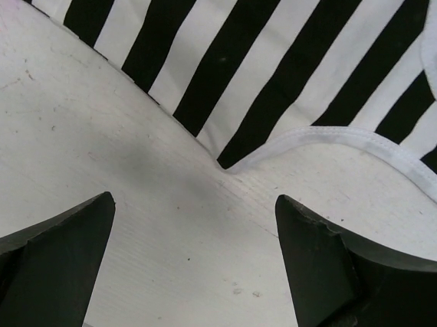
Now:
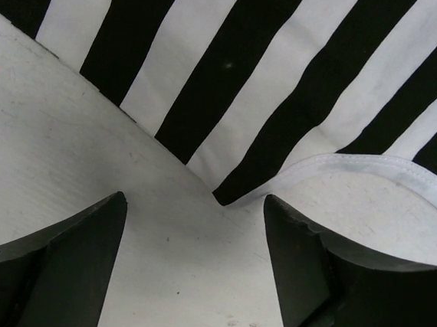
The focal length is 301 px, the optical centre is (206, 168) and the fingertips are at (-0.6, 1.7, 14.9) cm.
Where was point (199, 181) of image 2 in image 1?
[205, 151]
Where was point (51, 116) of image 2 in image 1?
[92, 107]
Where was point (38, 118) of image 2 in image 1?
[83, 110]
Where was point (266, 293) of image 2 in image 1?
[265, 261]
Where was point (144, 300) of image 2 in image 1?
[160, 267]
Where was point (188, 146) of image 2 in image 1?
[198, 122]
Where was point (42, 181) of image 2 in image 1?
[83, 160]
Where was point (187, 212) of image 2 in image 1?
[195, 179]
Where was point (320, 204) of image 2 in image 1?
[298, 173]
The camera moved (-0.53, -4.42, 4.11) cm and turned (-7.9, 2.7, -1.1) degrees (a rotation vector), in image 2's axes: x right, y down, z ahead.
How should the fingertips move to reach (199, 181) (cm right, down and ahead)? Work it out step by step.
Same point in image 1: (205, 151)
Lens distortion: small
With the camera's turn undone = (205, 151) rotated by (7.9, -2.7, 1.1) degrees = (191, 109)
Disparity in y = 109 − 181 = -72 px
Pixels from centre = 109 − 168 = -59 px
Depth = (focal length × move down − pixels from centre × move ahead) ÷ disparity = (301 × (-4.42) − (-59) × 4.11) ÷ (-72) = (-1330.42 − (-242.49)) ÷ (-72) = -1087.93 ÷ (-72) = 15.1 cm
Right of the camera = (x − centre x) × depth ÷ focal length = (199 − 206) × 15.1 ÷ 301 = -0.4 cm
Down from the camera = (y − centre y) × depth ÷ focal length = (181 − 168) × 15.1 ÷ 301 = 0.7 cm
Offset = (right, down, depth) − fingertips = (-0.4, 0.7, 15.1) − (-0.6, 1.7, 14.9) = (0.2, -1.0, 0.2) cm
If I closed now, would that point be between the fingertips? maybe
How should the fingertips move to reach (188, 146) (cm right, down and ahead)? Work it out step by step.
Same point in image 1: (198, 122)
Lens distortion: small
With the camera's turn undone = (198, 122) rotated by (7.9, -2.7, 1.1) degrees = (185, 78)
Disparity in y = 78 − 146 = -68 px
Pixels from centre = 78 − 168 = -90 px
Depth = (focal length × move down − pixels from centre × move ahead) ÷ disparity = (301 × (-4.42) − (-90) × 4.11) ÷ (-68) = (-1330.42 − (-369.9)) ÷ (-68) = -960.52 ÷ (-68) = 14.1 cm
Right of the camera = (x − centre x) × depth ÷ focal length = (188 − 206) × 14.1 ÷ 301 = -0.8 cm
Down from the camera = (y − centre y) × depth ÷ focal length = (146 − 168) × 14.1 ÷ 301 = -1.0 cm
Offset = (right, down, depth) − fingertips = (-0.8, -1.0, 14.1) − (-0.6, 1.7, 14.9) = (-0.2, -2.7, -0.8) cm
If I closed now, would that point be between the fingertips? no
